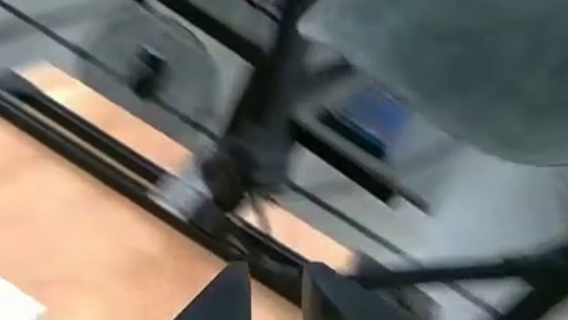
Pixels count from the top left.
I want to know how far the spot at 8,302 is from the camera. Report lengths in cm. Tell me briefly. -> Roughly 31.7 cm from the viewpoint.
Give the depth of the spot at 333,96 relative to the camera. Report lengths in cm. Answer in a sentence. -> I'd say 106.3 cm.
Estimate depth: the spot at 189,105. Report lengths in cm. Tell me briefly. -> Roughly 211.5 cm.
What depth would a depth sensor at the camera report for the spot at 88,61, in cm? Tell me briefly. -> About 207.1 cm from the camera.
